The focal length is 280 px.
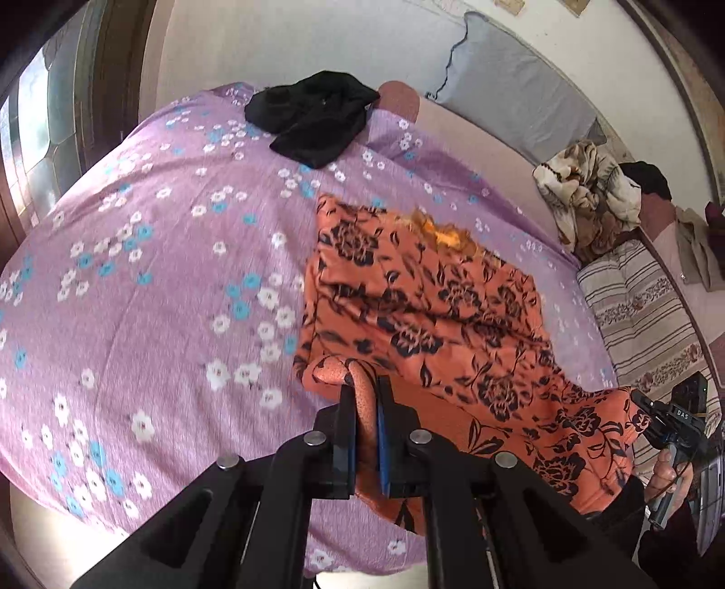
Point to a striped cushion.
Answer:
(644, 313)

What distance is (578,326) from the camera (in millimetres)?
570

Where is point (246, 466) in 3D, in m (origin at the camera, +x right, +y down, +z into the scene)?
(-0.034, 0.046, 0.068)

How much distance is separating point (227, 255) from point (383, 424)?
0.929ft

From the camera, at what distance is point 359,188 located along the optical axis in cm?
49.2

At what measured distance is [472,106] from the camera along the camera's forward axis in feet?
1.894

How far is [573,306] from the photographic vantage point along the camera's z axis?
62.4cm

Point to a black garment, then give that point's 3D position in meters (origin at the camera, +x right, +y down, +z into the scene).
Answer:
[313, 118], at (-0.096, -0.386, 0.452)

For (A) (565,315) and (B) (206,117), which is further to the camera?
(A) (565,315)

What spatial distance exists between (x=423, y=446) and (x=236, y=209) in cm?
37.9

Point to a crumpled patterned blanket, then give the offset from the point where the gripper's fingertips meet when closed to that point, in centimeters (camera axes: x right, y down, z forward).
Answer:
[585, 200], offset (73.8, -40.3, 50.8)

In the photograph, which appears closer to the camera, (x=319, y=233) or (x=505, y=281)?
(x=319, y=233)

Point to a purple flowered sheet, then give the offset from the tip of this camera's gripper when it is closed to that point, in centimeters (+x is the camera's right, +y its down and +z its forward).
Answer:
(150, 290), offset (-22.0, -5.7, 9.7)

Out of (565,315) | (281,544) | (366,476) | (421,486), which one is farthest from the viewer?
(565,315)

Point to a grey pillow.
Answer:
(512, 91)

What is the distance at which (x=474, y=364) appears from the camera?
12.64 inches

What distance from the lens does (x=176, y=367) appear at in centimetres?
20.2

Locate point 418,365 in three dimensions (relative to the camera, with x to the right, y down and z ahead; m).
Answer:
(0.063, 0.059, 0.298)

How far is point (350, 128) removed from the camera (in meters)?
0.527

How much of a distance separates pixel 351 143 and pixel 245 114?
0.254m

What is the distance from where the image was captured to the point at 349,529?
0.597ft

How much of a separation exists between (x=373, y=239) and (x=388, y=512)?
333 mm
